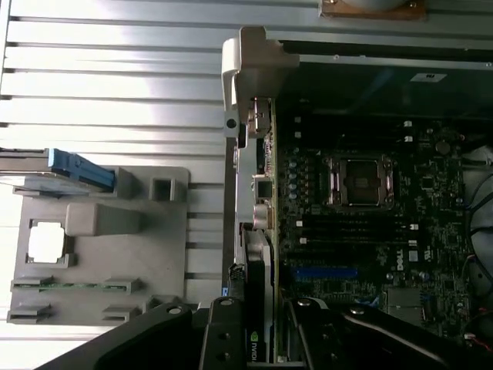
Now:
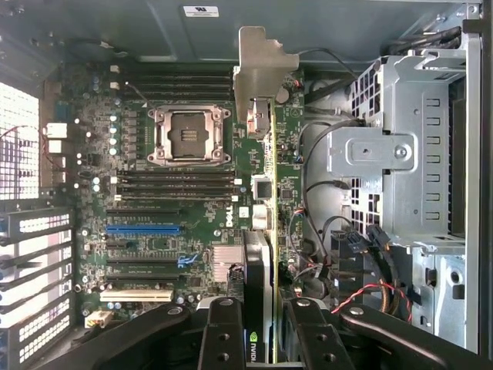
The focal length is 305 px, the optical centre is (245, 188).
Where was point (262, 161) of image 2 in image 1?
[427, 207]
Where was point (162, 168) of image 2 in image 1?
[336, 212]
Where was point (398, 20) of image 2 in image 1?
out of view
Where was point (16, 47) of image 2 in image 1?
hidden
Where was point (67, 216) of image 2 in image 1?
hidden
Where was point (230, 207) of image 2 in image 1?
[400, 251]
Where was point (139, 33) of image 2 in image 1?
[346, 91]
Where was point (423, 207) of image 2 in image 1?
out of view
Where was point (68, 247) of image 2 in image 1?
hidden
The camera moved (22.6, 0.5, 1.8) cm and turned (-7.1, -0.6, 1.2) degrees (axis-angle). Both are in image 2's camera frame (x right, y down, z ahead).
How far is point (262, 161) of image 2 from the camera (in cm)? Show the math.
Match in image 1: (427, 207)
Lens distortion: small
Without the rotation = (427, 207) rotated by (7.1, 0.6, -1.2) degrees = (431, 165)
Parallax in x = 431 − 262 = 169 px
Pixels from centre = 431 − 245 = 186 px
Depth = (focal length × move right − pixels from centre × move ahead) / parallax = (305 × 22.6 − 186 × 1.8) / 169 = (6893 − 334.8) / 169 = 6558.2 / 169 = 38.8 cm
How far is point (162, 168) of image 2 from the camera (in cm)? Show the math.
Match in image 1: (336, 212)
Lens distortion: small
Without the rotation = (336, 212) rotated by (7.1, 0.6, -1.2) degrees = (339, 172)
Parallax in x = 339 − 162 = 177 px
Pixels from centre = 339 − 245 = 94 px
Depth = (focal length × move right − pixels from centre × move ahead) / parallax = (305 × 22.6 − 94 × 1.8) / 177 = (6893 − 169.2) / 177 = 6723.8 / 177 = 38.0 cm
